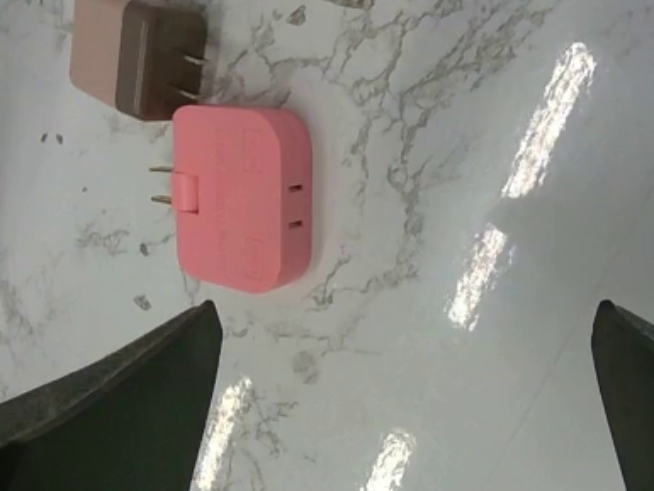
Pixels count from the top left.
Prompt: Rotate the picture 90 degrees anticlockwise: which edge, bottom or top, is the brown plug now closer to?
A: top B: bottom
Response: B

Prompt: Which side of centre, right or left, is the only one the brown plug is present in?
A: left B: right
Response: A

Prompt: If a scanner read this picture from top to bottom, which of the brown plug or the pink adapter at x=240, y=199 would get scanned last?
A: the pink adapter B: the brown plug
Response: A

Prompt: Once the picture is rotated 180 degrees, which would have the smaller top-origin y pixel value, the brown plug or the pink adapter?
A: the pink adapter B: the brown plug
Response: A

